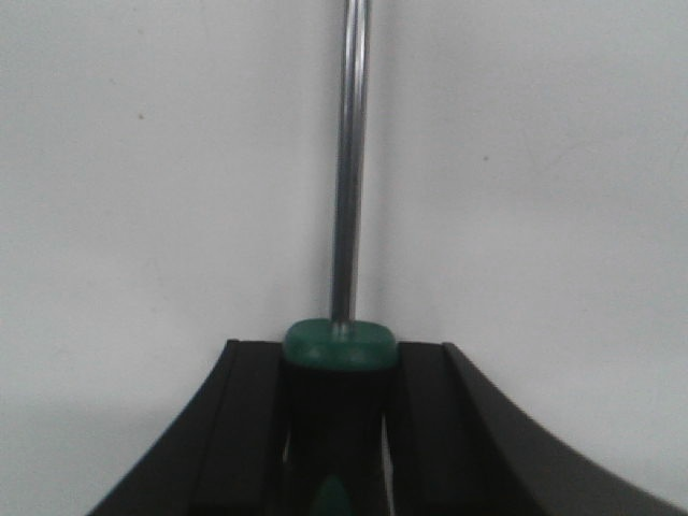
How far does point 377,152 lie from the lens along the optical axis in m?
0.128

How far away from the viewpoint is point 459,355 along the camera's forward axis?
111 millimetres

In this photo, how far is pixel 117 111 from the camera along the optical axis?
134mm

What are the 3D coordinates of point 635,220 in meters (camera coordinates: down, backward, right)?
(-0.004, -0.124, 0.068)

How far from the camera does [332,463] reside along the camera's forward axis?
0.361 ft

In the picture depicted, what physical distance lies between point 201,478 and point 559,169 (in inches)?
3.91

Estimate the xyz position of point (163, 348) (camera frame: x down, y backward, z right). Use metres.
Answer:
(0.028, -0.139, -0.046)

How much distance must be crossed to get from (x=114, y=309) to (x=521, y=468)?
107mm

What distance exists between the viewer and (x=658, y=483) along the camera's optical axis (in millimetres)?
129

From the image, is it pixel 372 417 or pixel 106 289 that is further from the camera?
pixel 106 289

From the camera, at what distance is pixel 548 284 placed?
0.418 feet

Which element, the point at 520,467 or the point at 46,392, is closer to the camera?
the point at 520,467

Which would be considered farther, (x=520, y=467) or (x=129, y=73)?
(x=129, y=73)

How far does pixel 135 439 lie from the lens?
0.142 meters

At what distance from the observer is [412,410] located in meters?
0.097

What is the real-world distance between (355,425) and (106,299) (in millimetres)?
74

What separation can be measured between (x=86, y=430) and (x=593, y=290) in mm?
134

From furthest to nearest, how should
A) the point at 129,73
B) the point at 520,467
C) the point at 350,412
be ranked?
the point at 129,73 → the point at 350,412 → the point at 520,467

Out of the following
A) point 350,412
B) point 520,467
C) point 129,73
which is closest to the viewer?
point 520,467

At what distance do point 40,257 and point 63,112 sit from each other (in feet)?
0.124

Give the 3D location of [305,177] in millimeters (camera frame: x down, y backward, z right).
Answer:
(-15, -130, -9)

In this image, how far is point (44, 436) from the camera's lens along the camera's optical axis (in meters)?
0.145

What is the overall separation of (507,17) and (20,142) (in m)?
0.123
